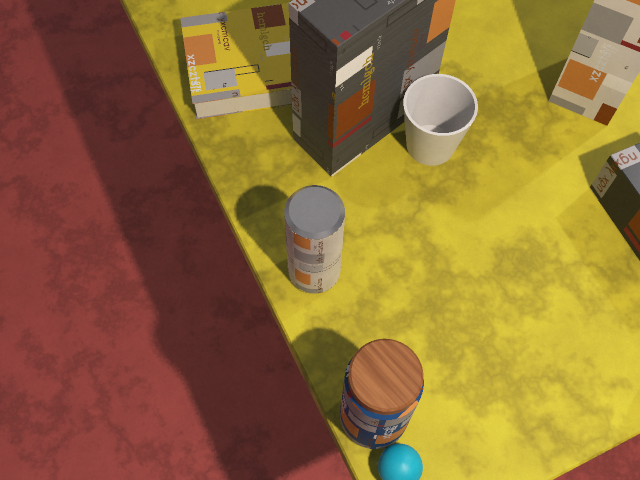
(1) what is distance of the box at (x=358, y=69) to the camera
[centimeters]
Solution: 72.4 cm
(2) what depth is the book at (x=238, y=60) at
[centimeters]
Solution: 89.2 cm
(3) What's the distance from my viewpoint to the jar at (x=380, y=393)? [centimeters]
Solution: 61.9 cm
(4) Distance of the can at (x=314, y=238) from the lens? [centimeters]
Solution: 68.8 cm
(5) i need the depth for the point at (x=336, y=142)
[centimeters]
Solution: 80.7 cm
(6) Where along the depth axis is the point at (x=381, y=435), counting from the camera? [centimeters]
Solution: 68.1 cm
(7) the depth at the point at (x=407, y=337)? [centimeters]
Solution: 78.7 cm
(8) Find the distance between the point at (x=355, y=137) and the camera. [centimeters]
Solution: 83.1 cm
